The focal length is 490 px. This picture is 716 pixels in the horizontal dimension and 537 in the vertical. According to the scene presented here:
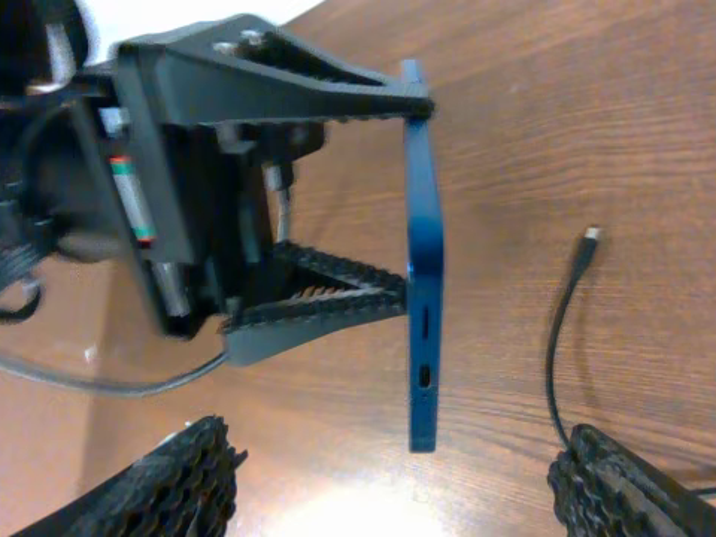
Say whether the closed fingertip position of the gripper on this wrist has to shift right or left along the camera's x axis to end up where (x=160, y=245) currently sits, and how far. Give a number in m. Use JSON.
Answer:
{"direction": "left", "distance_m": 0.074}

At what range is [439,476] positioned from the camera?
33.0 centimetres

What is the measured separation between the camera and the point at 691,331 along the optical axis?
0.232 meters

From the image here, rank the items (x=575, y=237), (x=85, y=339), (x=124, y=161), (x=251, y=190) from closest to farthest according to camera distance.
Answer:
(x=124, y=161), (x=251, y=190), (x=575, y=237), (x=85, y=339)

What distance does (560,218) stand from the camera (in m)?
0.294

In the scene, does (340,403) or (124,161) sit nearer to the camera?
(124,161)

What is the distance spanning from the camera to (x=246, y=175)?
20.5 centimetres

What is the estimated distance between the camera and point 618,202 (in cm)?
26.9

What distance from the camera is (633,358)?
251 millimetres

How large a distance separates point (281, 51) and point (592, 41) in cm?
22.6

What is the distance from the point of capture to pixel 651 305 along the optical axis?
0.815ft

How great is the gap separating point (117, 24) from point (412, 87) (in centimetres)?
59.1

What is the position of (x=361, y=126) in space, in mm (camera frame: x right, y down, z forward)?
(5, -132, 450)

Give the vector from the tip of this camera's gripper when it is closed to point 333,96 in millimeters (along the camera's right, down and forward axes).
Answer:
(-15, -85, 48)

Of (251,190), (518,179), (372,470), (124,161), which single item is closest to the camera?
(124,161)

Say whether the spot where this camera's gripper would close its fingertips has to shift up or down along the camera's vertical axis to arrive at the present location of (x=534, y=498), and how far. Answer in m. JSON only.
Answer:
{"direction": "down", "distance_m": 0.103}

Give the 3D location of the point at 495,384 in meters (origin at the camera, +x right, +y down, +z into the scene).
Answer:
(0.090, 0.075, 0.309)

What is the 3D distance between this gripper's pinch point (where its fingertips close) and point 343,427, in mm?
326

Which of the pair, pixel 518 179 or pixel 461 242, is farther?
pixel 461 242

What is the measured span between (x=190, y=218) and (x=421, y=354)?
0.311 ft

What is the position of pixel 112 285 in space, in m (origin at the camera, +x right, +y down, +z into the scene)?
(-0.412, 0.029, 0.853)

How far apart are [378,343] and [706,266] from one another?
235mm

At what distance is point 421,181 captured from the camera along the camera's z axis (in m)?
0.123

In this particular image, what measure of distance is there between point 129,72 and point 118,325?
2.474 ft

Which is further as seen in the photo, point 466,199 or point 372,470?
point 372,470

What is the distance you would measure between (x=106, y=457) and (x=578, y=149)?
78.5 cm

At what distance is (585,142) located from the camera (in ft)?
0.948
